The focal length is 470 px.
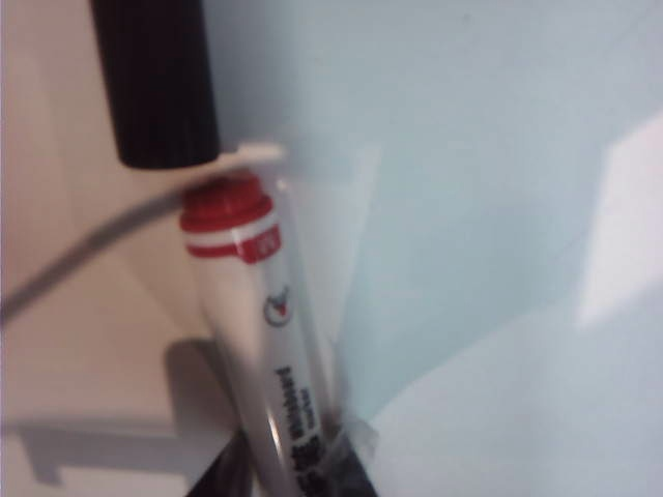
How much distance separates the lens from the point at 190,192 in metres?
0.075

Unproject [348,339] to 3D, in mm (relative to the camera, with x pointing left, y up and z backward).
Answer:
(-2, -19, -96)

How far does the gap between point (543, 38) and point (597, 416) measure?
0.076 meters

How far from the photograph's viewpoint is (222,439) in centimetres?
10.7

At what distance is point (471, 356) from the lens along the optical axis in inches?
3.77

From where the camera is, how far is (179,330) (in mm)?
98

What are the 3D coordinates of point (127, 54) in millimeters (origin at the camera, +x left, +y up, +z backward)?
(29, 27, -66)

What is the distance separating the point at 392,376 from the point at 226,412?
0.037 metres

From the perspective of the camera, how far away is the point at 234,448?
8.6cm

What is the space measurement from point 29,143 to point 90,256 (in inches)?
0.90

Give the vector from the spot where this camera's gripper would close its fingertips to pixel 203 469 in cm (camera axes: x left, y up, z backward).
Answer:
(2.3, -1.6, -1.6)

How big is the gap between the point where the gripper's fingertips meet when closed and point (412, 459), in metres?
0.031

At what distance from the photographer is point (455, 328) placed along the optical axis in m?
0.094

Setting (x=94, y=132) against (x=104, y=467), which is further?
(x=104, y=467)

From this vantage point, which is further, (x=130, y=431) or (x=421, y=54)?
(x=130, y=431)

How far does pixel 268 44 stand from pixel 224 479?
0.072 metres

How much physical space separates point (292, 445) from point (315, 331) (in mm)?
22

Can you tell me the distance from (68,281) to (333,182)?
0.058 m

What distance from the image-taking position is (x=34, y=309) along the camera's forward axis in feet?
0.324

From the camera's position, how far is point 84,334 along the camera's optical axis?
100 mm

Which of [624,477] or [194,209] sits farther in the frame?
[624,477]

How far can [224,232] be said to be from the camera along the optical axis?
72 millimetres

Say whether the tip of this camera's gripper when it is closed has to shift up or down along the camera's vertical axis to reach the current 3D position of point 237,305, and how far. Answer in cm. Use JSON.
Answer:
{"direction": "up", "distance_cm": 2.8}

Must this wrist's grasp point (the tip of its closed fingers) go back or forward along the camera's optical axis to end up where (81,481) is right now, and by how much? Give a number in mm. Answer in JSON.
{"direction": "forward", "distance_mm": 21}

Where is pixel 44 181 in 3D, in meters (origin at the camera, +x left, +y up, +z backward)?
(0.054, 0.012, -0.087)
